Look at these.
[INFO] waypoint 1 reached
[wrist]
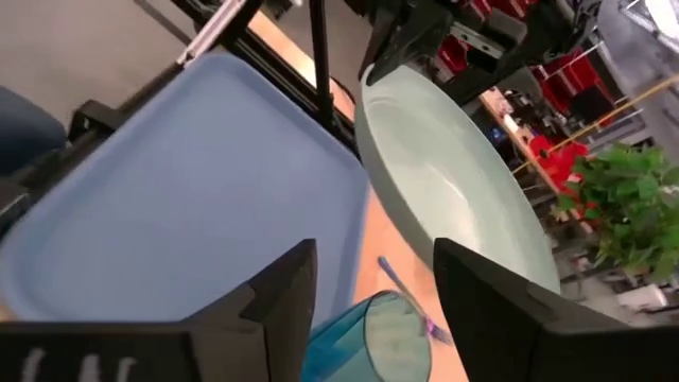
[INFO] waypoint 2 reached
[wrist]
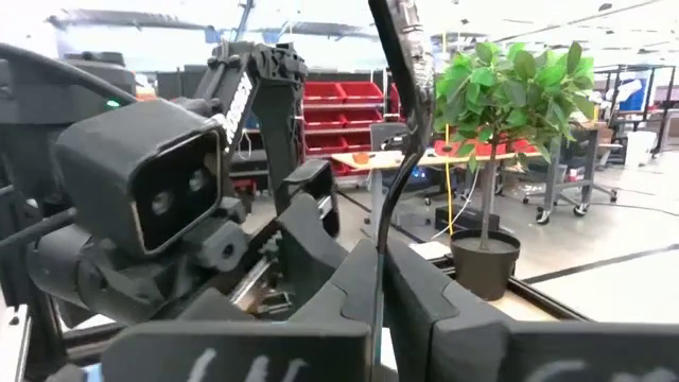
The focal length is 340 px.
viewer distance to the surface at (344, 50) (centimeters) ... 461.8
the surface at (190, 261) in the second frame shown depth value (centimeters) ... 13.8
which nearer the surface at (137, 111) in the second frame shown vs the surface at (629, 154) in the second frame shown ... surface at (137, 111) in the second frame shown
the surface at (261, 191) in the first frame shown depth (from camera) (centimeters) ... 47.4
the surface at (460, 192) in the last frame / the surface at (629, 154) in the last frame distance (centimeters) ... 257.0
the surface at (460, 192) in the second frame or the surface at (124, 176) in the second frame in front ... surface at (124, 176) in the second frame
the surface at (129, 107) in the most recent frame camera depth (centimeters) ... 12.6
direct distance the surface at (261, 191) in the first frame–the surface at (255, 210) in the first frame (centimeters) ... 3.4
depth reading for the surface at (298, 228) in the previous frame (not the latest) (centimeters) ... 48.9
